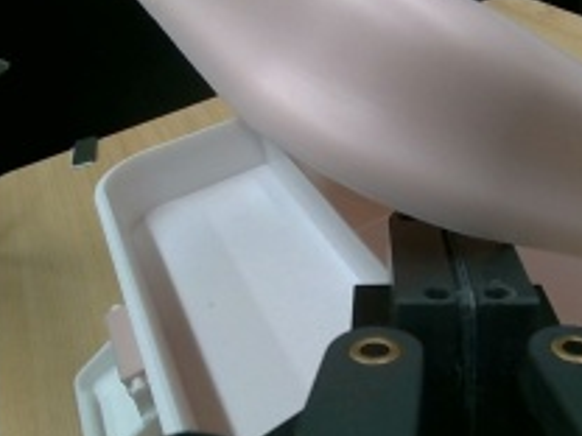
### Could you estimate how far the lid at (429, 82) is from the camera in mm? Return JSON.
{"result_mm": 74}

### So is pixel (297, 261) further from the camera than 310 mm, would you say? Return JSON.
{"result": false}

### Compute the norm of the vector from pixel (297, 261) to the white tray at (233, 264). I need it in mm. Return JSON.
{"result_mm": 27}

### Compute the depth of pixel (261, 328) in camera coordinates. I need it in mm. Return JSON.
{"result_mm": 223}

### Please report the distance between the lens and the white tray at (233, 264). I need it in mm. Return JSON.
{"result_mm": 253}

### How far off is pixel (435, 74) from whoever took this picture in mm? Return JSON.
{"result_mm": 74}

